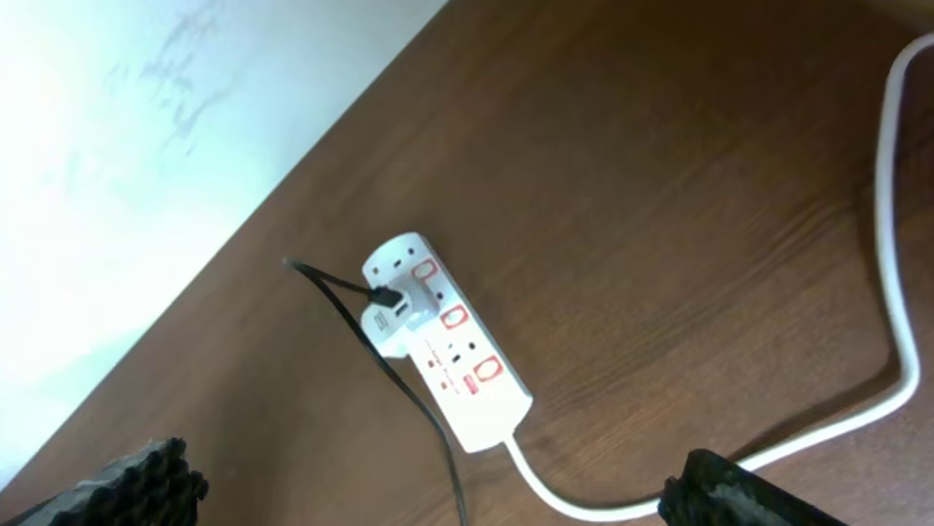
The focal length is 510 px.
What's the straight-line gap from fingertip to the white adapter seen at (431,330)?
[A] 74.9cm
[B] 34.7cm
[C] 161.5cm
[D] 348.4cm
B
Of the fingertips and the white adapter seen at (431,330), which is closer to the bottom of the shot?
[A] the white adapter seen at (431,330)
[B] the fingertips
B
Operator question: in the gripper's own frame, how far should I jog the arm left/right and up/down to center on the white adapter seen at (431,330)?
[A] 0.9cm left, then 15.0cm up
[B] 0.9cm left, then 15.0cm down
B
